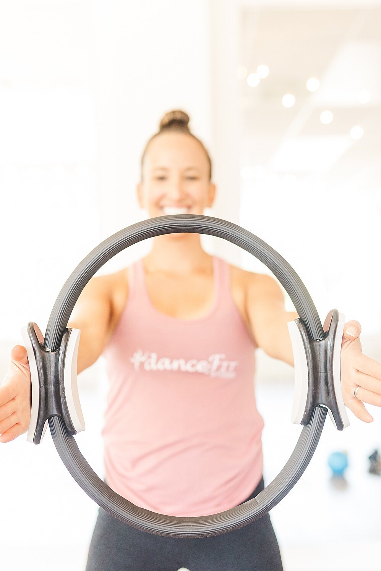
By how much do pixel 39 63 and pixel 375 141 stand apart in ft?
3.54

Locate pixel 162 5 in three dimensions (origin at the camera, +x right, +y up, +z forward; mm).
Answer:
(-79, 799, 1530)

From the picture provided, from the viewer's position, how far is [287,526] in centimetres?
164

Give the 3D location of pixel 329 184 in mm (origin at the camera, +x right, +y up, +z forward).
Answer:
(435, 316, 1669)

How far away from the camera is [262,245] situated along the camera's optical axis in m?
0.63

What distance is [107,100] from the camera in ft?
5.05

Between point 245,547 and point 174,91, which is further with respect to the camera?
point 174,91

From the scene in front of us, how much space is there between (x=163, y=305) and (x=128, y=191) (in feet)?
2.09

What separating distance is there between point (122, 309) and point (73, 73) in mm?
1023

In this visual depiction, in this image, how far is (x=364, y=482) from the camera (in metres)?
1.70

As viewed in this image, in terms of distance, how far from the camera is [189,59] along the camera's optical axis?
60.4 inches

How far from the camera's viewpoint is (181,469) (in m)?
0.95

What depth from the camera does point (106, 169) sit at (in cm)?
155

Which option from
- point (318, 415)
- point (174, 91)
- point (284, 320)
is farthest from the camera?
point (174, 91)

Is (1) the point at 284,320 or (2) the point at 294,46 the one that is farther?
(2) the point at 294,46

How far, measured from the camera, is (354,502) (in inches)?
65.9

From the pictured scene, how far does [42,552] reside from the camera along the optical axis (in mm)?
1638

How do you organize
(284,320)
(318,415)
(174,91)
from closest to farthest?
(318,415), (284,320), (174,91)

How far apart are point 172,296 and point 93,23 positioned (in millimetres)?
1049

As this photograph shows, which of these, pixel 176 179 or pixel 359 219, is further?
pixel 359 219

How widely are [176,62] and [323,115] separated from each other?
49cm

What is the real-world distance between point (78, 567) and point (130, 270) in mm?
1121

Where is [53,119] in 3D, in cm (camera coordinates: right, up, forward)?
(-44, 53, 171)
